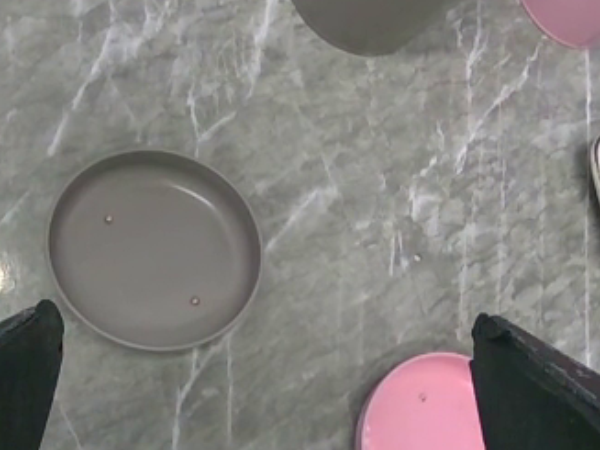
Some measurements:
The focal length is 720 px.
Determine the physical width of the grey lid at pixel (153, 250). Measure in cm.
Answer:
About 11.4 centimeters, judging by the image.
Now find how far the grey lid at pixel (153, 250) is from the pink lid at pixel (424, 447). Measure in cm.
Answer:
Straight line: 20.1 centimeters.
